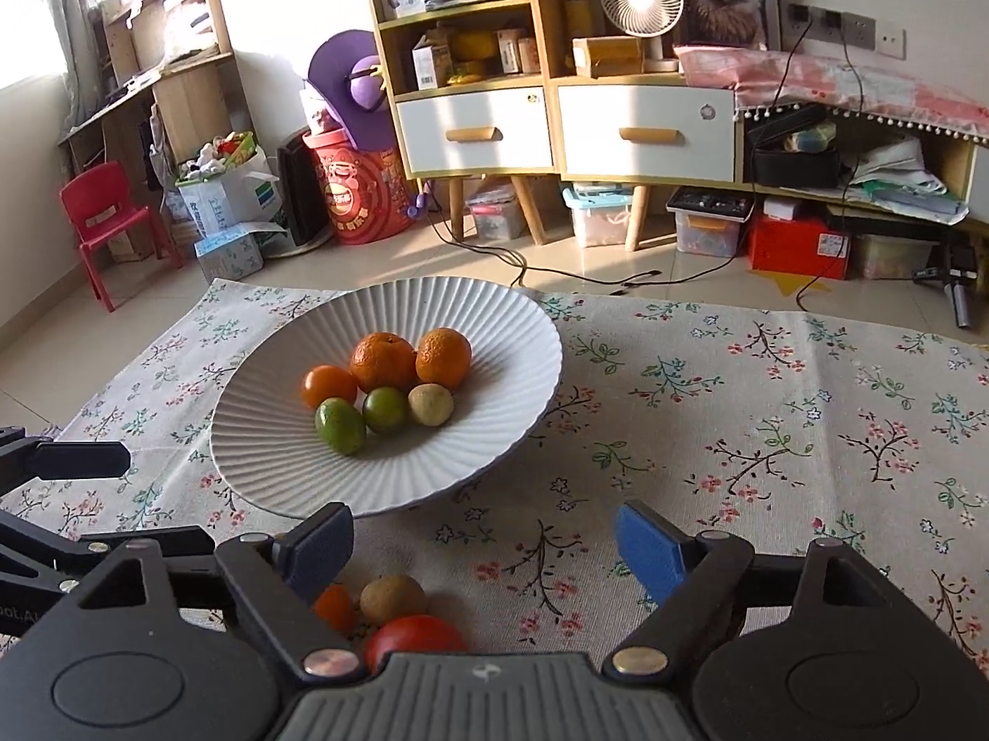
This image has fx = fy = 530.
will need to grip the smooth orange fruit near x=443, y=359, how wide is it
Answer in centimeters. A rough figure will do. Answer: About 3 cm.
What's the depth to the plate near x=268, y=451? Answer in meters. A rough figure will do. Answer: Somewhere near 0.28 m.
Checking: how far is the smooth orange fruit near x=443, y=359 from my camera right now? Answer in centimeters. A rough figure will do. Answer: Estimated at 29 cm.
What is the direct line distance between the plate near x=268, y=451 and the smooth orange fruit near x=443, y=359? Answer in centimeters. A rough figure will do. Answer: Around 11 cm.
